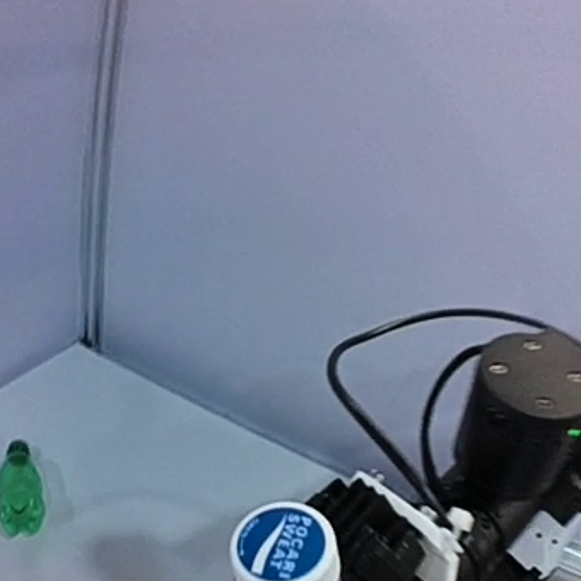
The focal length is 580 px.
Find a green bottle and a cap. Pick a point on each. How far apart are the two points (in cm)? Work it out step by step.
Green bottle: at (21, 504), depth ≈ 61.2 cm
Cap: at (286, 566), depth ≈ 14.7 cm
Gap in the image plane ≈ 32.1 cm
Depth gap = 61.2 - 14.7 = 46.5 cm
Distance = √(gap in the image plane² + depth gap²) = √(32.1² + 46.5²) = 56.5 cm
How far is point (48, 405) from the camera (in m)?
0.849
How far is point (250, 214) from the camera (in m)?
0.806
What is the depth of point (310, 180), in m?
0.745
